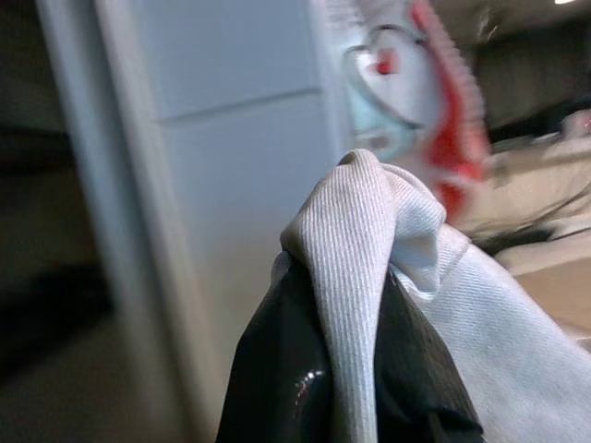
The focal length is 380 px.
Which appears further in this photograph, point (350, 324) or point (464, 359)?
point (464, 359)

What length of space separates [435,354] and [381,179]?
3.5cm

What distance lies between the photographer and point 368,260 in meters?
0.063

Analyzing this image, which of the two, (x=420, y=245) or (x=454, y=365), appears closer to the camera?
(x=454, y=365)

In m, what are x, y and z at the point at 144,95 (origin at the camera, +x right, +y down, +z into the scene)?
(-0.118, -0.098, 0.286)

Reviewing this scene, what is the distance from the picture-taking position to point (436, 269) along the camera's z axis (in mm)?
96

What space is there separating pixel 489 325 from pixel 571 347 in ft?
0.074

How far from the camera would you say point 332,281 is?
0.062 metres

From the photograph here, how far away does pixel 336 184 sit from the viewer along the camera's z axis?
74 mm

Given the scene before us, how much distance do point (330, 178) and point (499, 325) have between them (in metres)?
0.065

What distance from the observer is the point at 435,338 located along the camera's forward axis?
62 millimetres

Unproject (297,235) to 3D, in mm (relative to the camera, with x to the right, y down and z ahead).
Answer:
(0, 2, 68)

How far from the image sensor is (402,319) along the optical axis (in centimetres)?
6.2

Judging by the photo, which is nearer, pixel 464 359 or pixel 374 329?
pixel 374 329

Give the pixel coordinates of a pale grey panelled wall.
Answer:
(232, 120)

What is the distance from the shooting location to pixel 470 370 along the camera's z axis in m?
0.104

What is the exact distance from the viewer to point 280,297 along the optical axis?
65mm
